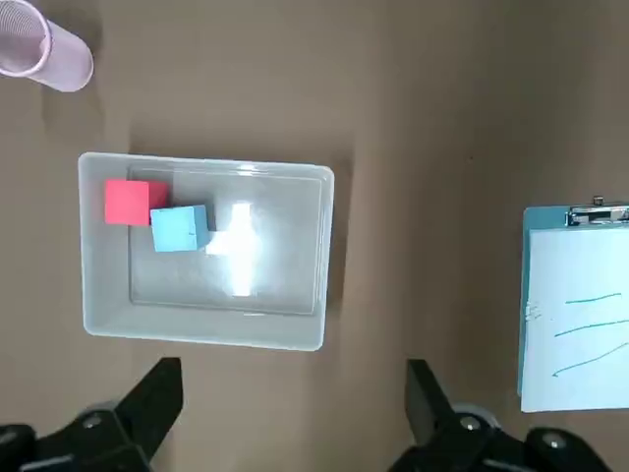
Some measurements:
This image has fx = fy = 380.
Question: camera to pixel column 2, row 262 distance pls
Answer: 24 inches.

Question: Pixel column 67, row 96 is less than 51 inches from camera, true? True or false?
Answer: True.

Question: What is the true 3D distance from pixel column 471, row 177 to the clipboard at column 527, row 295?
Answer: 8 inches.

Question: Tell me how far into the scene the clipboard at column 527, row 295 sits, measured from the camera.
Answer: 23 inches.

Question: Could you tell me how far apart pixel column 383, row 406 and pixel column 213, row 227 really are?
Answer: 16 inches.

